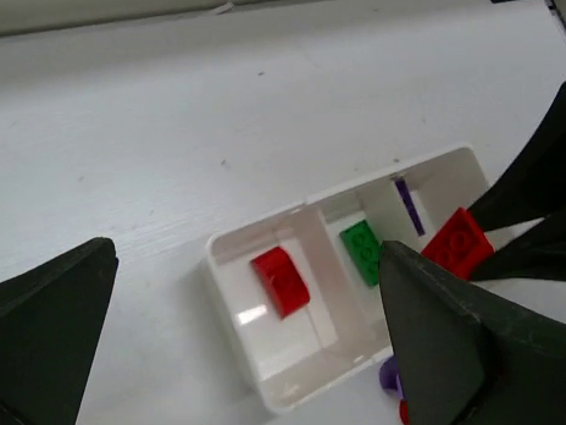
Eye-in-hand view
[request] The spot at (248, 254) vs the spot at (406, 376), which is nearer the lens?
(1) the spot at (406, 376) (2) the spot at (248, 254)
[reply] 1
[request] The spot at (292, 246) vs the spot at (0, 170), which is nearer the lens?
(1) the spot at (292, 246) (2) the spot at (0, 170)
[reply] 2
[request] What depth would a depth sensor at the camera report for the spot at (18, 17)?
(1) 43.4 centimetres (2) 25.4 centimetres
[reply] 1
